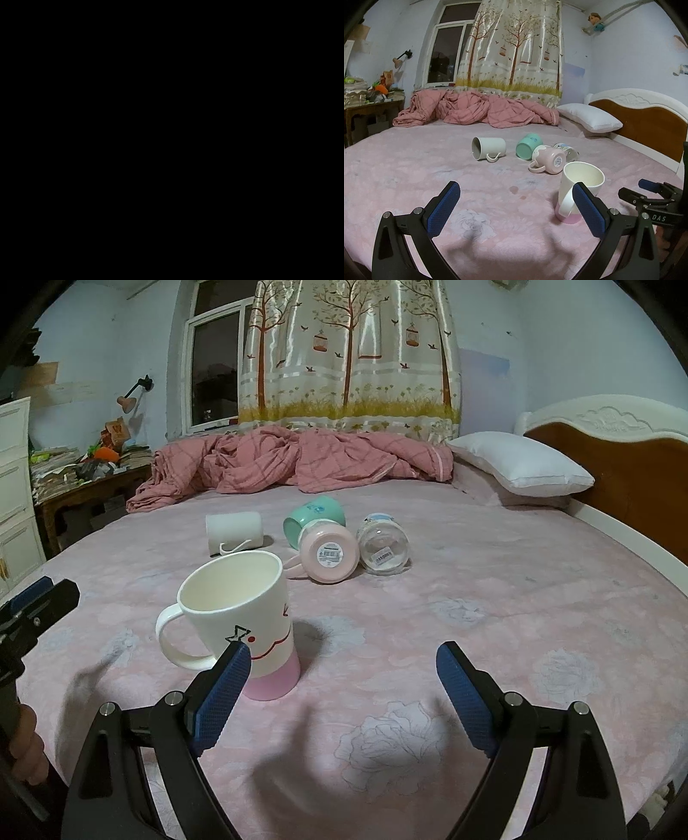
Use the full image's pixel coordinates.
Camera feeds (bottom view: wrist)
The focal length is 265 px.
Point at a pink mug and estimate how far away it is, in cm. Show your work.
Position in the image: (328, 554)
Edges: (298, 542), (353, 571)
Apparent size = sqrt((353 - 298)^2 + (571 - 542)^2) = 62 px
Physical size: about 8.5 cm
Distance = focal length * physical size / apparent size = 265 * 8.5 / 62 = 36.3 cm
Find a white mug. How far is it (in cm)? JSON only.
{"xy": [235, 531], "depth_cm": 46.1}
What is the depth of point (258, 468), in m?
1.009
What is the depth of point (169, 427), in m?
1.307
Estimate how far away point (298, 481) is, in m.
1.059
